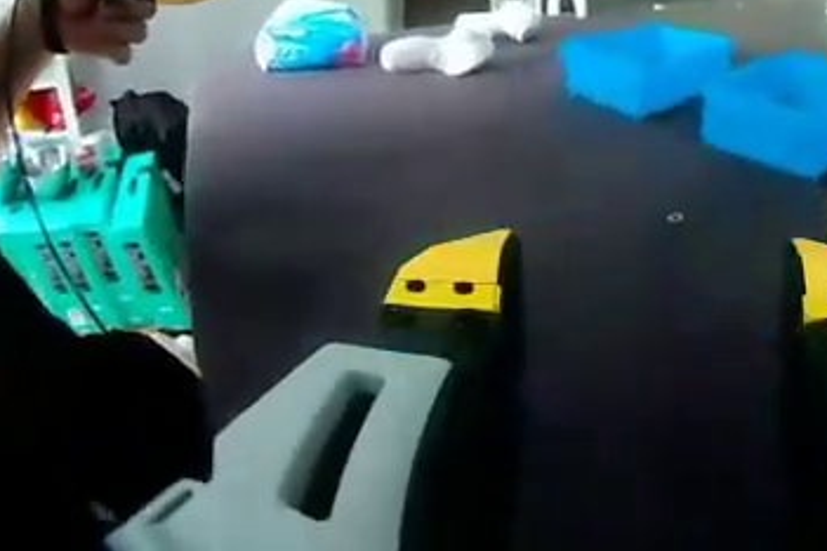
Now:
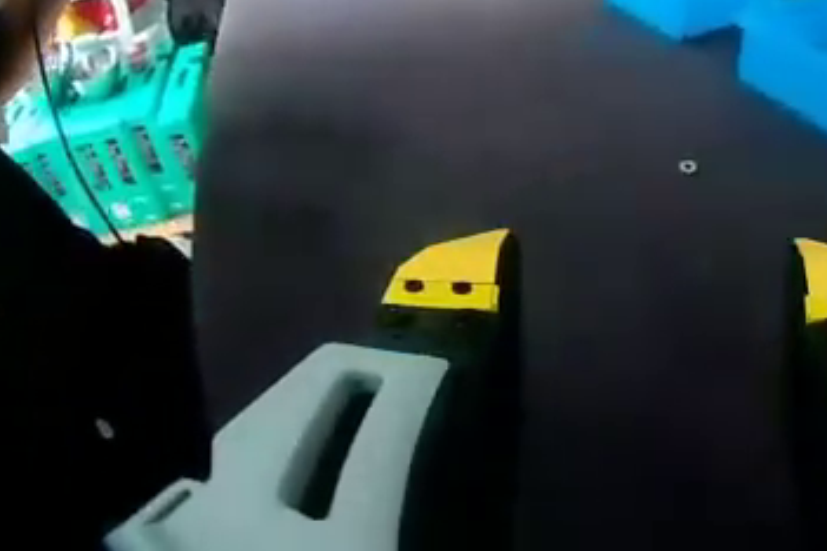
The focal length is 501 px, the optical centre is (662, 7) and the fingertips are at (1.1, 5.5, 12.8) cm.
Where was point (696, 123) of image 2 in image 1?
[670, 184]
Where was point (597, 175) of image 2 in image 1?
[591, 232]
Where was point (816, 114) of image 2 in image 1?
[780, 161]
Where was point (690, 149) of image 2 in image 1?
[672, 204]
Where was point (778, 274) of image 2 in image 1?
[776, 280]
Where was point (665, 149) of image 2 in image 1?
[647, 207]
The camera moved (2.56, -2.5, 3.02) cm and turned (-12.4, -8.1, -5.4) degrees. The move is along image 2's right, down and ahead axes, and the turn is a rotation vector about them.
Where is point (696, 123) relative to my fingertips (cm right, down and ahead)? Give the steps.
Same point in image 1: (670, 184)
Lens distortion: too large to triangulate
Estimated depth ≈ 31.8 cm
Right of the camera = (x − centre x) × depth / focal length = (696 − 662) × 31.8 / 501 = 2.2 cm
Down from the camera = (y − centre y) × depth / focal length = (123 − 7) × 31.8 / 501 = 7.4 cm
From the fingertips = (right, down, depth) − fingertips = (2.2, 7.4, 31.8) − (1.1, 5.5, 12.8) = (1.1, 1.9, 19.0) cm
Would closing now pinch that exact spot? no
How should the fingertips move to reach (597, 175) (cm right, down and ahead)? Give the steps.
Same point in image 1: (591, 232)
Lens distortion: too large to triangulate
Estimated depth ≈ 26.2 cm
Right of the camera ≈ -3.6 cm
Down from the camera ≈ 9.2 cm
From the fingertips = (right, down, depth) − fingertips = (-3.6, 9.2, 26.2) − (1.1, 5.5, 12.8) = (-4.7, 3.7, 13.4) cm
Would closing now pinch that exact spot? no
